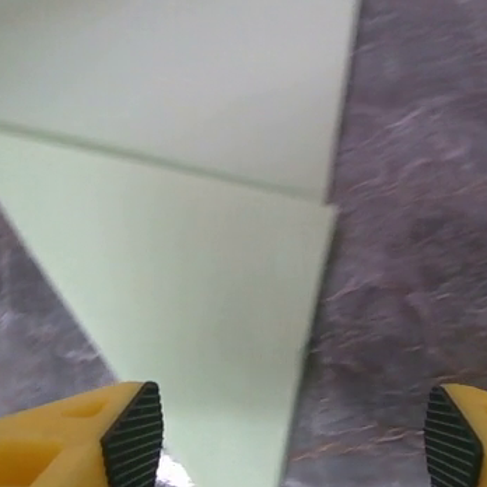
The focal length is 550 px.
Q: What's the sideways correction so the jaws line up with the pale green paper sheet at 164,14?
1) 4 centimetres to the right 2) 4 centimetres to the left
A: 2)
Q: by how far is the pale green paper sheet at 164,14 above or below the gripper axis in the wrist cam image
1) 5 centimetres up 2) 5 centimetres down
A: 1)
Q: Give the along-axis distance from the fingertip plane to the pale green paper sheet at 164,14.
1) 10 centimetres 2) 16 centimetres
A: 1)
